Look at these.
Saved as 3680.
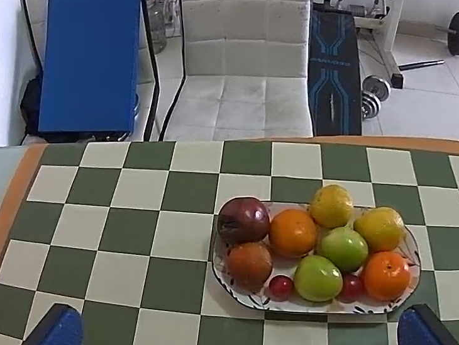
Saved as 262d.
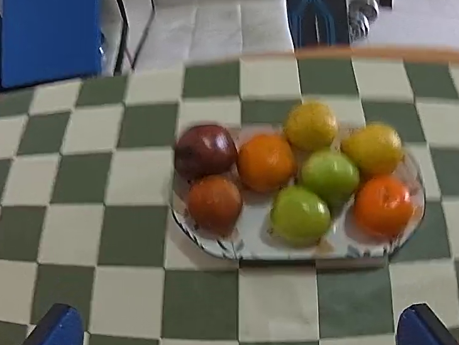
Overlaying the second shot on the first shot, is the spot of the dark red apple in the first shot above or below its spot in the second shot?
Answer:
Below
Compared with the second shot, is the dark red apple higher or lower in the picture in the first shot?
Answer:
Lower
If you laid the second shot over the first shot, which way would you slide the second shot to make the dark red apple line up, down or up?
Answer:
Down
